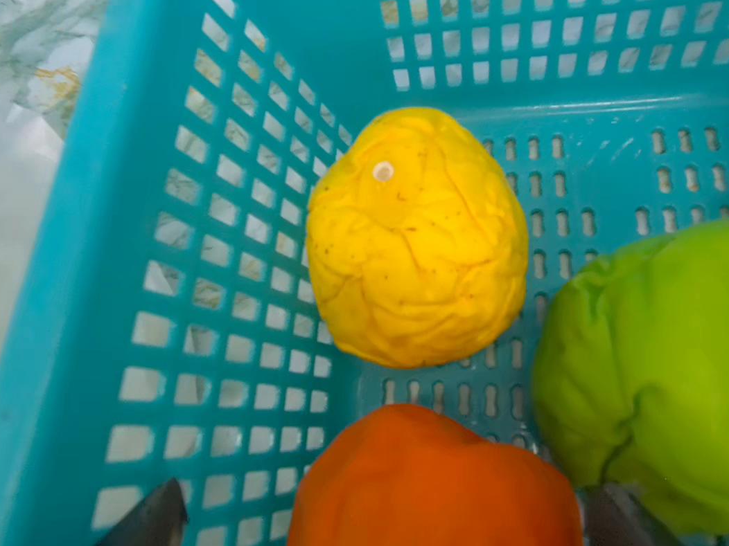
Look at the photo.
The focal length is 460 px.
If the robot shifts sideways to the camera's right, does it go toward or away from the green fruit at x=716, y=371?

toward

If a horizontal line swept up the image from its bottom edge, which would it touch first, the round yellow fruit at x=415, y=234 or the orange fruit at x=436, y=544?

the orange fruit

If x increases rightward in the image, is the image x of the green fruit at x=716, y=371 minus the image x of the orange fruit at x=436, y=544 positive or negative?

positive

